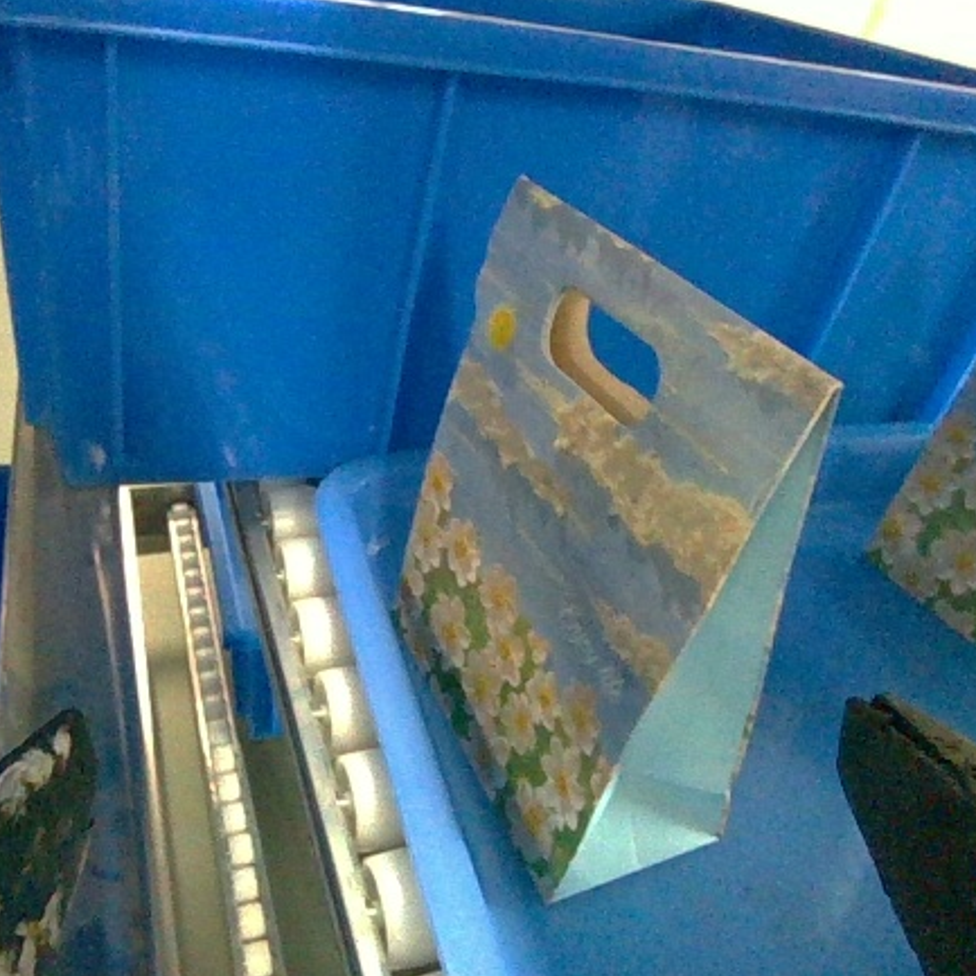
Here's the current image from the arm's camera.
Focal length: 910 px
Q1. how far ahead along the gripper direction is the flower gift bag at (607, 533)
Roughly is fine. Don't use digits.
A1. four inches

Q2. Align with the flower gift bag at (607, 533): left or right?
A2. right

